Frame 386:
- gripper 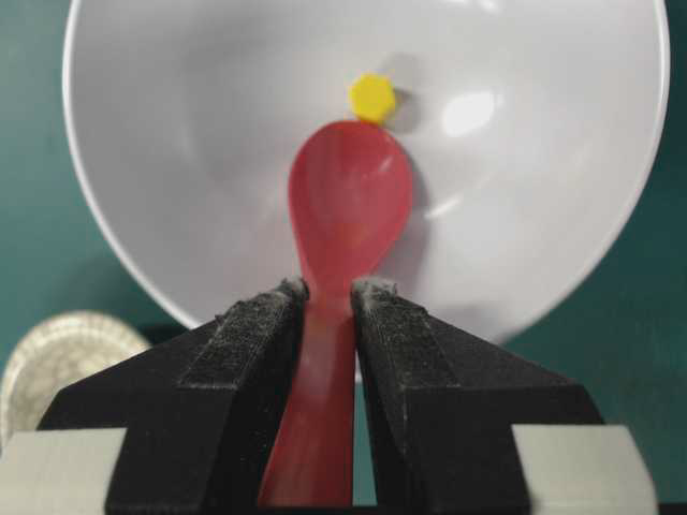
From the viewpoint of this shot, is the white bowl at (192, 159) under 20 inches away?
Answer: yes
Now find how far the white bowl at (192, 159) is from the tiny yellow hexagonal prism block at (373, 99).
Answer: 2.3 inches
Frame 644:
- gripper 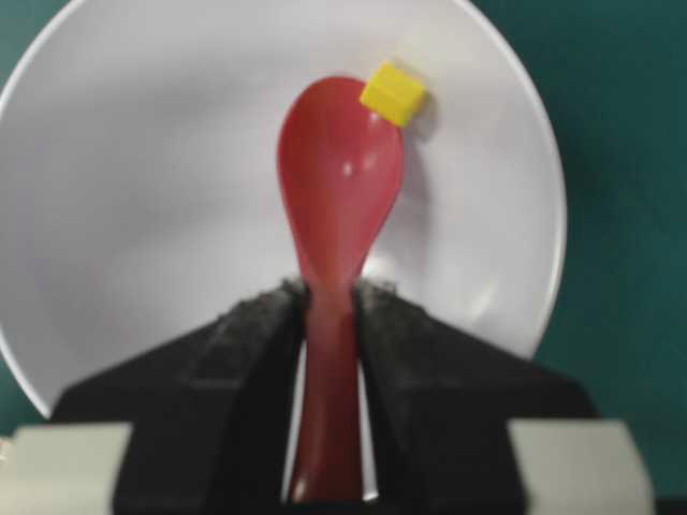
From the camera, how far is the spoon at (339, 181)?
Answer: 7.3 inches
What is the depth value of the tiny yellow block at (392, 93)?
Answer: 7.7 inches
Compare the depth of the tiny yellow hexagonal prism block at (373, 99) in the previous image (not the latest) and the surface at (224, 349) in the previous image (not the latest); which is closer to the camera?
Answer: the surface at (224, 349) in the previous image (not the latest)
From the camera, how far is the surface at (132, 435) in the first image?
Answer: 3.1 inches
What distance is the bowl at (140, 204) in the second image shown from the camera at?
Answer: 8.6 inches
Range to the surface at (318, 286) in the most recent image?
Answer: 6.0 inches
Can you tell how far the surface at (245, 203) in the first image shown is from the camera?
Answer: 8.5 inches
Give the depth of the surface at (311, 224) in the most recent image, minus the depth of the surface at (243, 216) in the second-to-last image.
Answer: -1.7 inches
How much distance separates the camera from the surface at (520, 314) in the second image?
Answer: 7.1 inches
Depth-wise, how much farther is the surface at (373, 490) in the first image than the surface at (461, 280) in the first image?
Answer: 2.0 inches
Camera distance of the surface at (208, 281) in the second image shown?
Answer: 9.0 inches
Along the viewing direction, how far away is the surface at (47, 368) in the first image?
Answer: 9.4 inches
